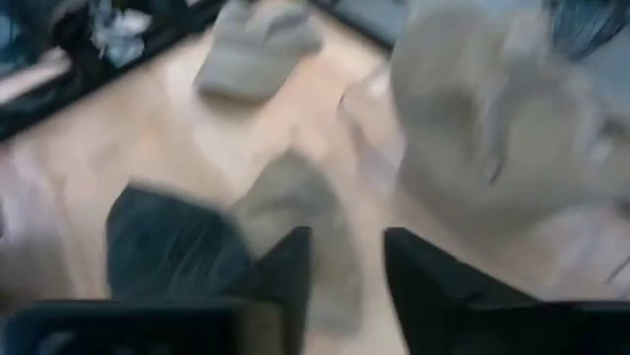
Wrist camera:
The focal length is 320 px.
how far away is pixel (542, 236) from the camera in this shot Somewhere near 321 mm.
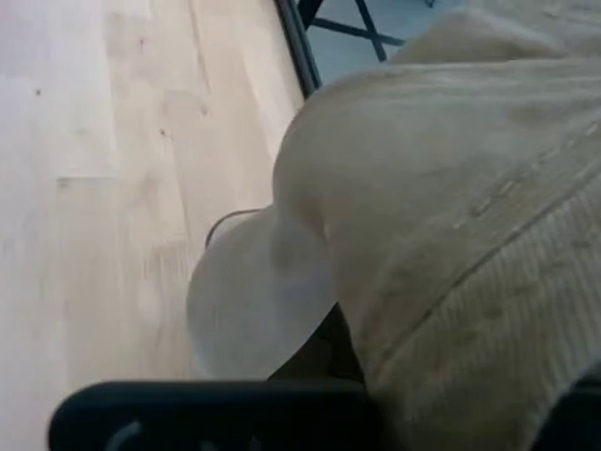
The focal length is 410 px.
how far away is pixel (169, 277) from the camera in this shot Somewhere near 346 mm.
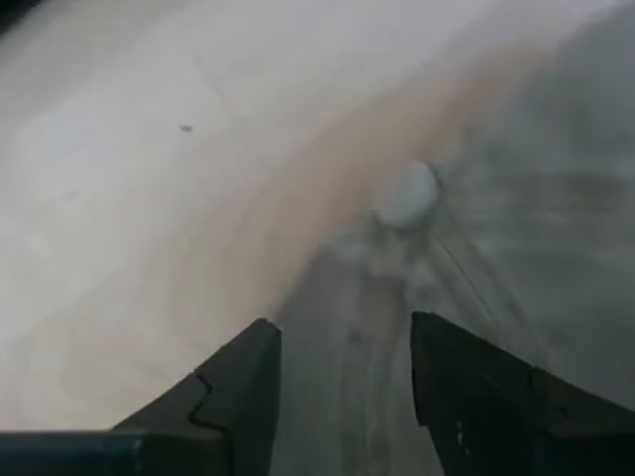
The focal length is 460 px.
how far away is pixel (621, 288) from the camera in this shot Somewhere near 112 mm.
